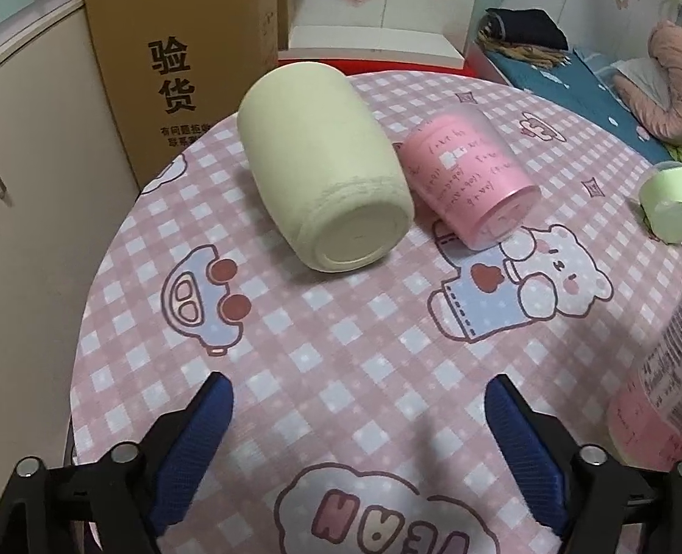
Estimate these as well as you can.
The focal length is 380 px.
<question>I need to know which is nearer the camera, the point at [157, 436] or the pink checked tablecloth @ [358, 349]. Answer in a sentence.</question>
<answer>The nearer to the camera, of the point at [157, 436] and the pink checked tablecloth @ [358, 349], is the point at [157, 436].</answer>
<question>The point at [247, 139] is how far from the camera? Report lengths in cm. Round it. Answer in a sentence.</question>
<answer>From the look of it, the point at [247, 139] is 19 cm from the camera.</answer>
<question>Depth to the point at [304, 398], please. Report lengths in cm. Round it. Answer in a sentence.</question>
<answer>The point at [304, 398] is at a depth of 16 cm.</answer>
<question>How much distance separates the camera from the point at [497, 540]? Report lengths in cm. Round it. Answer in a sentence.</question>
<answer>The point at [497, 540] is at a depth of 12 cm.</answer>
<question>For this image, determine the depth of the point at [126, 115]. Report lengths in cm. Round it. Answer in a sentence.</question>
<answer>The point at [126, 115] appears at a camera distance of 86 cm.</answer>
